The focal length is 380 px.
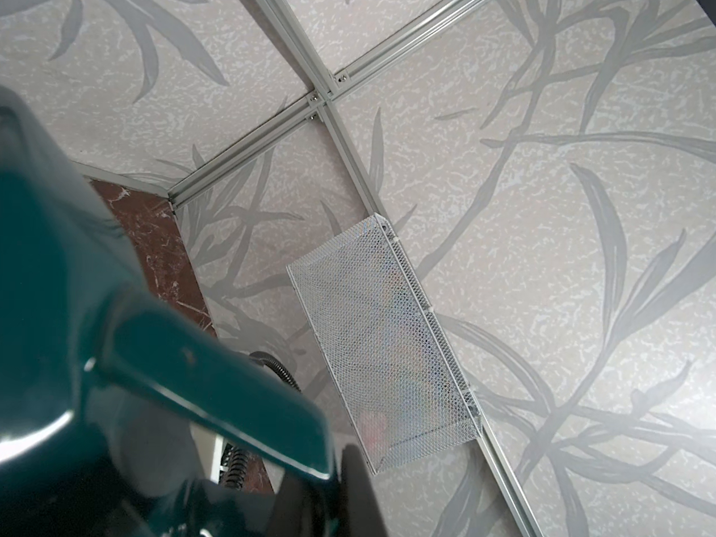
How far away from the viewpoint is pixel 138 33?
450 millimetres

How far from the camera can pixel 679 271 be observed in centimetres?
63.3

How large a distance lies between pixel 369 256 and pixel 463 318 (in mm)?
194

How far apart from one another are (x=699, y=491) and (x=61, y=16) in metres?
1.033

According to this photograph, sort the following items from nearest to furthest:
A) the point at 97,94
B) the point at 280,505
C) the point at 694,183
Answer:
1. the point at 280,505
2. the point at 97,94
3. the point at 694,183

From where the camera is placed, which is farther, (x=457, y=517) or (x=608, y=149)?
(x=457, y=517)

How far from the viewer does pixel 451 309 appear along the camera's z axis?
0.704m

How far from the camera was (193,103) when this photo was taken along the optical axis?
61.3cm

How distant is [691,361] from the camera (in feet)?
2.060

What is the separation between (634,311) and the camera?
645 mm

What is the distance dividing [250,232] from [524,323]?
0.544 metres

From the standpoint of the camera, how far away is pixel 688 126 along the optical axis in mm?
632

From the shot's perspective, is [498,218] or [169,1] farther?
[498,218]

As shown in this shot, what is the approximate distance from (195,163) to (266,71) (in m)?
0.251

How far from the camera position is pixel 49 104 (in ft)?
1.545

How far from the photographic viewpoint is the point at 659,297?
638 millimetres

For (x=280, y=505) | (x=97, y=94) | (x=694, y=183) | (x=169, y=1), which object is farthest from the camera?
(x=694, y=183)

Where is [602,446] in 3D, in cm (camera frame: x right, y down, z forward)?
(38.3, 26.0, 65.1)

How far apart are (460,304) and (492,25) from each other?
1.566ft

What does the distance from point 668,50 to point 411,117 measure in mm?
409

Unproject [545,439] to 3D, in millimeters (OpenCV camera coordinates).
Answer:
(305, 259, 668)

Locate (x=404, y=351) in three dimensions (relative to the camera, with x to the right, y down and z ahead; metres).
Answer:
(0.080, 0.136, 0.697)
